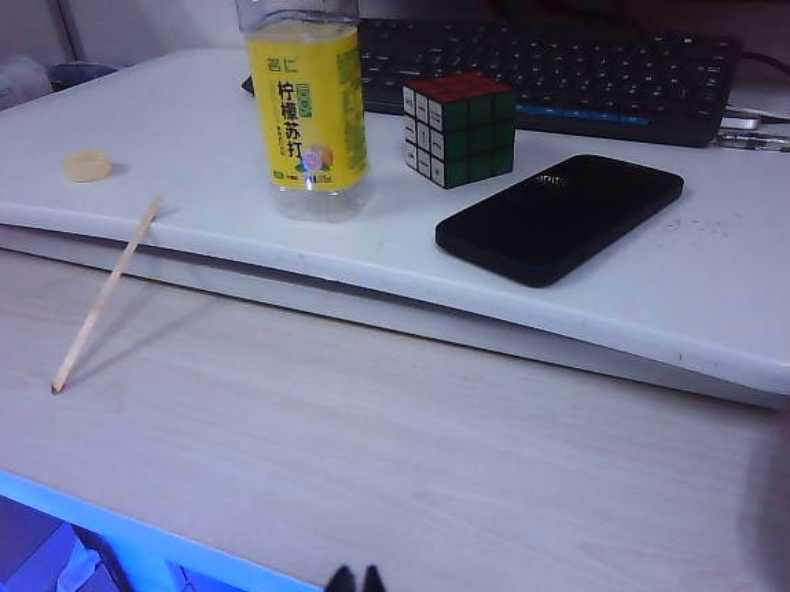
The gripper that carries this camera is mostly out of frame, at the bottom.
Input: From the fingertips, how far forward (along the gripper axis) is the stick at <151, 212>? (Unit: mm) Leave out the unit.
Output: 326
Input: left/right distance from the fingertips to the stick at <151, 212>
(Unit: mm) Leave out the unit. Use signs: + is right.
Output: -174
